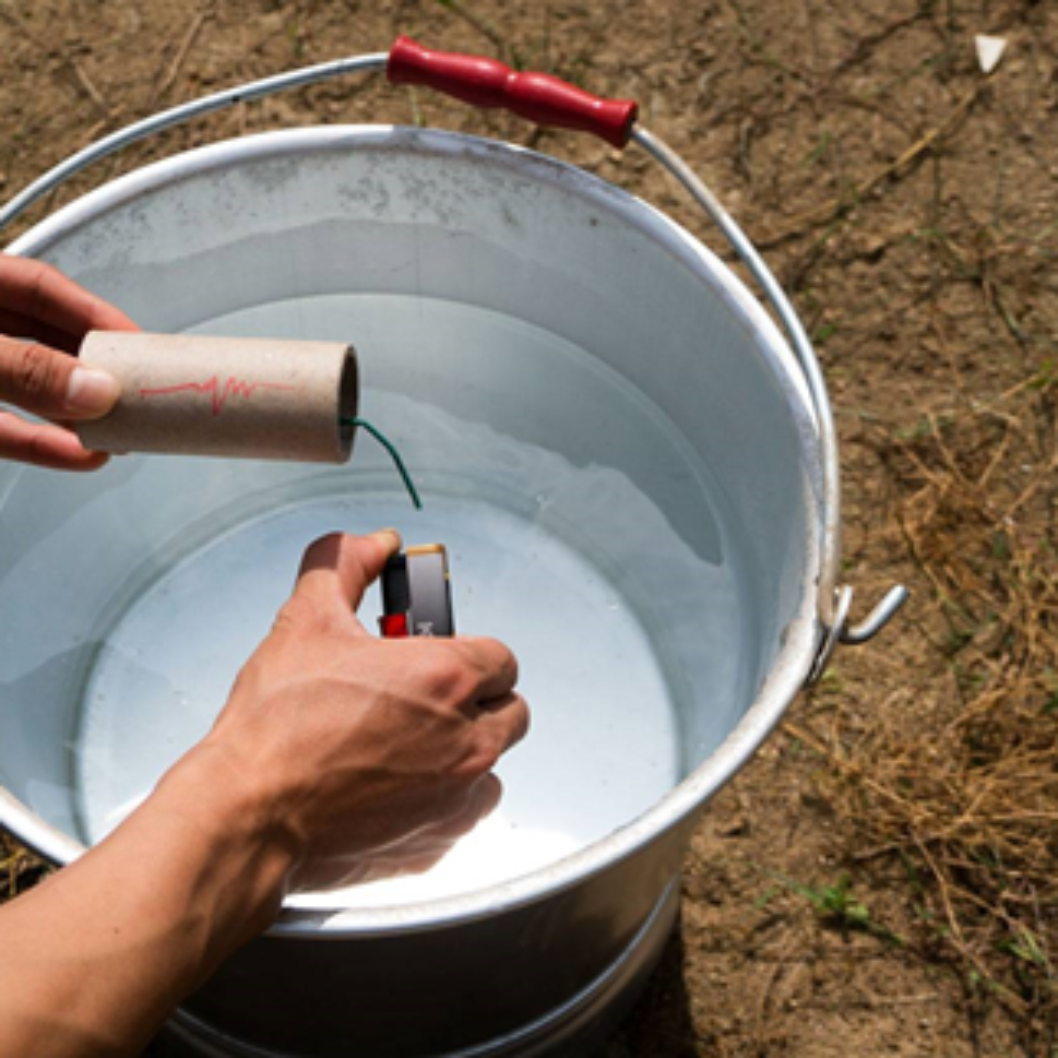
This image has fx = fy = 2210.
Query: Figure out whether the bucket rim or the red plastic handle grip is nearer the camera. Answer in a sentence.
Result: The bucket rim is closer to the camera.
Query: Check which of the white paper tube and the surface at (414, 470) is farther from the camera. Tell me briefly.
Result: Looks like the surface at (414, 470).
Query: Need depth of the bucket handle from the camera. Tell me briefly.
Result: Close to 788mm.
